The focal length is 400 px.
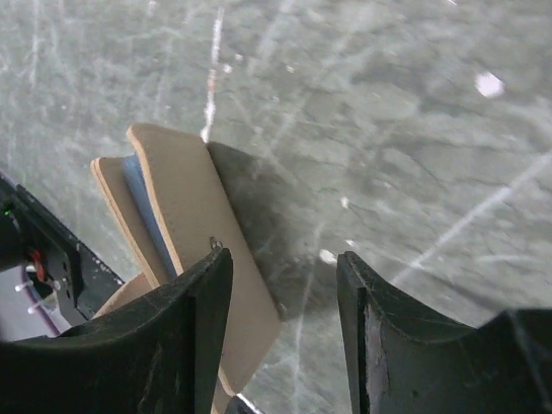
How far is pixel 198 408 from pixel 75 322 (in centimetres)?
36.9

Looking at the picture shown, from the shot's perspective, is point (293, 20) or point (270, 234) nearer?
point (293, 20)

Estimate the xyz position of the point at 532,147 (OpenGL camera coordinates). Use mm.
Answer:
(76, 18, -113)

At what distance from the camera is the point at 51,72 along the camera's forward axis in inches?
11.56

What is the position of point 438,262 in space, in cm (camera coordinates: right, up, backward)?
(6.0, -2.1, -14.4)

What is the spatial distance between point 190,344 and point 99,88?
21.4cm

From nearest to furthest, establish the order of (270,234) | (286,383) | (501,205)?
(501,205)
(270,234)
(286,383)

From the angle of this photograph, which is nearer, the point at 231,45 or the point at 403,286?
the point at 403,286

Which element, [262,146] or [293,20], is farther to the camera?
[262,146]

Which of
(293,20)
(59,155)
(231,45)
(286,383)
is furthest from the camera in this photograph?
(59,155)

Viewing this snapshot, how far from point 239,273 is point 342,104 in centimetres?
9.2

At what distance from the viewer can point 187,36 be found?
19.3 centimetres

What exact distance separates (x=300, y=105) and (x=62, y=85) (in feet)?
0.685

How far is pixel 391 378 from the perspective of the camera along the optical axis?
0.216 feet

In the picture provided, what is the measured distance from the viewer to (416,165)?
0.138 meters

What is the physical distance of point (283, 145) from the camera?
175 mm

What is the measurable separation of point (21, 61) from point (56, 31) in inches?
2.78

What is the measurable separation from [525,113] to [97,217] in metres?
0.298

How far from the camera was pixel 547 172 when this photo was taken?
0.370ft

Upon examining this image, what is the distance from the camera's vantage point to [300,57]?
0.513ft

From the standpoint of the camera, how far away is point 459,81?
121mm

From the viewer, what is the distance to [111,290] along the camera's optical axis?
0.342m

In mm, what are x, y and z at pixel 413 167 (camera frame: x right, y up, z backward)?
(49, 14, -139)
